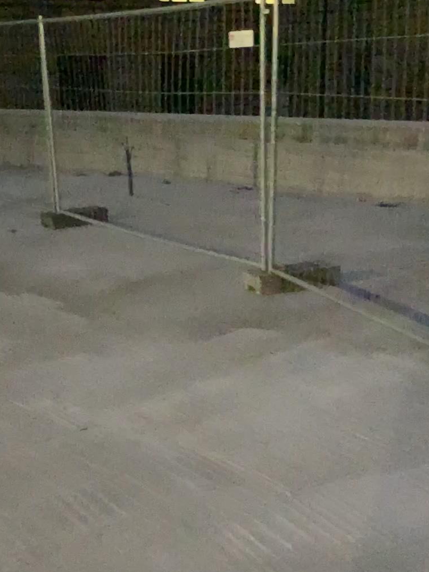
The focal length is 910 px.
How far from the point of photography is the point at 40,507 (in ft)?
10.6

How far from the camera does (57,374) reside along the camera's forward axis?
4673 mm

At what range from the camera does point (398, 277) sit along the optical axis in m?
4.94

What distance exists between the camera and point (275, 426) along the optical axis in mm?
3989

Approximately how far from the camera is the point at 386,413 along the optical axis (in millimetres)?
4132

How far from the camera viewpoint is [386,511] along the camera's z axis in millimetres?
3191

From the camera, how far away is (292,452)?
3.71 metres

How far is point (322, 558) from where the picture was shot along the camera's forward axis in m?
2.87

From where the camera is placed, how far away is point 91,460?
363 cm
